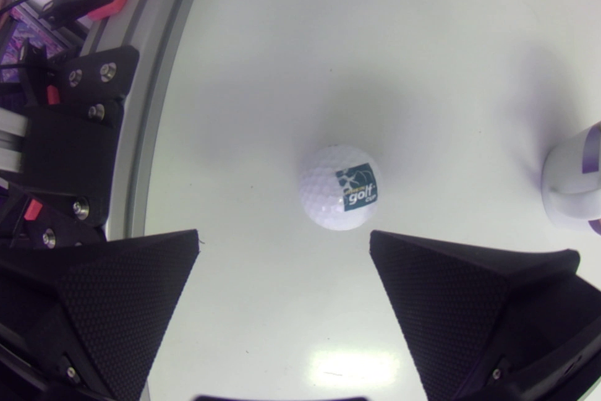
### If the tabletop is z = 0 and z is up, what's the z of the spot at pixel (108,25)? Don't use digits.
forty millimetres

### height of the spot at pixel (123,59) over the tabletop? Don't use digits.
forty-five millimetres

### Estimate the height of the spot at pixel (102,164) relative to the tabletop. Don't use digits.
forty-seven millimetres

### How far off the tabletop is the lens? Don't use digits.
one hundred sixty-seven millimetres

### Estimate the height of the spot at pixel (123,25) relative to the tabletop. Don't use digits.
thirty-nine millimetres

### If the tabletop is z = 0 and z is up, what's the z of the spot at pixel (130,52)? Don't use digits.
forty-four millimetres

